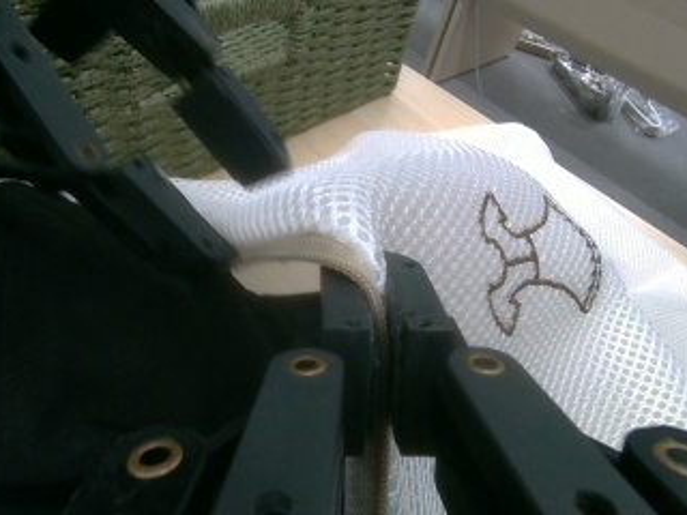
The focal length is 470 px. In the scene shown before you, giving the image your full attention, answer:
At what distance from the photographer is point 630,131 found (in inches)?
83.36

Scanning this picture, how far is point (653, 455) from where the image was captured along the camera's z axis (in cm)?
5.6

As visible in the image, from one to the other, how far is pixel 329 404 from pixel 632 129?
2507 mm

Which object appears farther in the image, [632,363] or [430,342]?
[632,363]

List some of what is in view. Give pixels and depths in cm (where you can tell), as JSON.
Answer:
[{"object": "basket", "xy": [320, 50], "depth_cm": 34.6}, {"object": "brown outlined emblem", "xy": [535, 262], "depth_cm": 17.3}, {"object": "black garment", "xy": [31, 344]}, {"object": "white mesh bag", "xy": [535, 322]}]

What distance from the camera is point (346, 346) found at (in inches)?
3.04

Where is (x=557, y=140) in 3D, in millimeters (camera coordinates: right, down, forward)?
(878, -483, 1955)

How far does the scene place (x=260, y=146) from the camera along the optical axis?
160mm

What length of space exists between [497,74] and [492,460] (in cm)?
242.4

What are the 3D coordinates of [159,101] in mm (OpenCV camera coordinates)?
(-109, -92, 270)

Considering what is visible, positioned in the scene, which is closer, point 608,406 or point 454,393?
point 454,393

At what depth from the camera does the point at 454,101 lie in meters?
0.474

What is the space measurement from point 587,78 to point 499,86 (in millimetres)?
394

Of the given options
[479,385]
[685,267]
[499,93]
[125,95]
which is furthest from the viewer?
[499,93]

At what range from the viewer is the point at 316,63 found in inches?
13.82

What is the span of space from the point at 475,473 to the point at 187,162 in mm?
298

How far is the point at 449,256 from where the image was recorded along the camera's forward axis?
0.159 m

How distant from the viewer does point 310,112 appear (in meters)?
0.382
